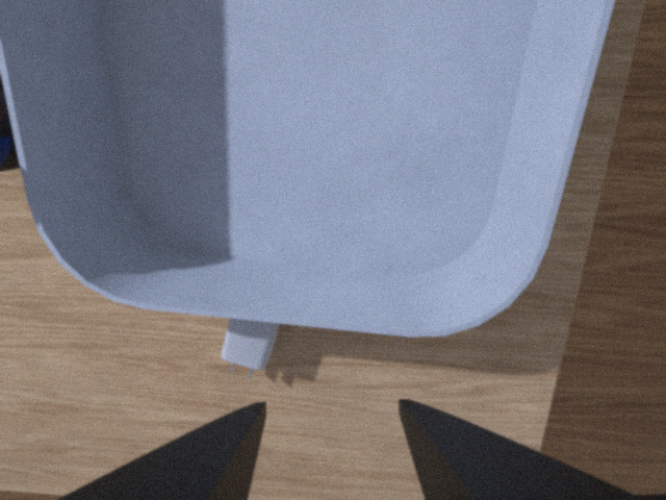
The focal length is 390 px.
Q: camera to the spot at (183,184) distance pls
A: Approximately 0.253 meters
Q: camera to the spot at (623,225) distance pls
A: Approximately 0.985 meters
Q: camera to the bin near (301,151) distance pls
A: Approximately 0.240 meters
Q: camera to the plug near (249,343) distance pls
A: Approximately 0.255 meters
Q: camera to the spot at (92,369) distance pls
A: Approximately 0.315 meters
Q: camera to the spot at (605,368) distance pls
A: Approximately 1.125 meters
